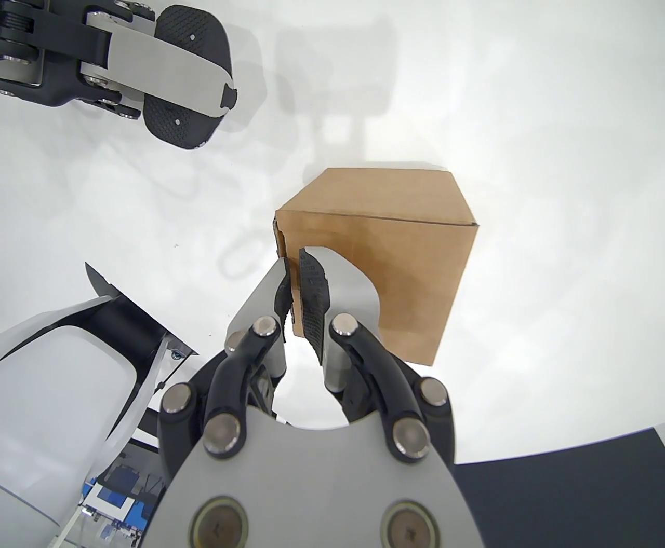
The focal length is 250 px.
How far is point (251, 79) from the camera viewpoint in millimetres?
155

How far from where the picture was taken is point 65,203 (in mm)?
247

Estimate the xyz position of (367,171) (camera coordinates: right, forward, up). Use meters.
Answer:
(0.033, 0.162, 0.062)

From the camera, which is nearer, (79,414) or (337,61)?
(337,61)

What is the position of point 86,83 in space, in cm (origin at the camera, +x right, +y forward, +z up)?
(-8.9, 9.1, 7.2)

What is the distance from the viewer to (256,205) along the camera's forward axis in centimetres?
20.4

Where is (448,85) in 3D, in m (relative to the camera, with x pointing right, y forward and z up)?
(0.075, 0.134, 0.103)

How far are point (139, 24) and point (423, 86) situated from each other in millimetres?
141

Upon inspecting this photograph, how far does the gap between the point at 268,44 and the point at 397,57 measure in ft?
0.25

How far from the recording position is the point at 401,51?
13.1cm

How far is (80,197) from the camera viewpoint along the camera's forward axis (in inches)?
9.42

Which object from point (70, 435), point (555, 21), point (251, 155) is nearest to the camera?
point (555, 21)

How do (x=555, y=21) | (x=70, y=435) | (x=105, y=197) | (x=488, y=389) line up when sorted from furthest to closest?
(x=70, y=435), (x=488, y=389), (x=105, y=197), (x=555, y=21)

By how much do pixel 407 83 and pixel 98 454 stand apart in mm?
537

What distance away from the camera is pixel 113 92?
0.326 ft

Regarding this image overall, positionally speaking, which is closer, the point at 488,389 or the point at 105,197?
the point at 105,197

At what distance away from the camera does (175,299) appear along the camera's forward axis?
0.958ft

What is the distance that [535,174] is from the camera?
0.15 metres

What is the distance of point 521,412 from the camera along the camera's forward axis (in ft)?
0.89

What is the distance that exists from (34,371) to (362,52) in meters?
0.47

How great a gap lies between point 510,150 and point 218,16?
192mm

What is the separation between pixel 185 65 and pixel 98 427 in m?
0.43
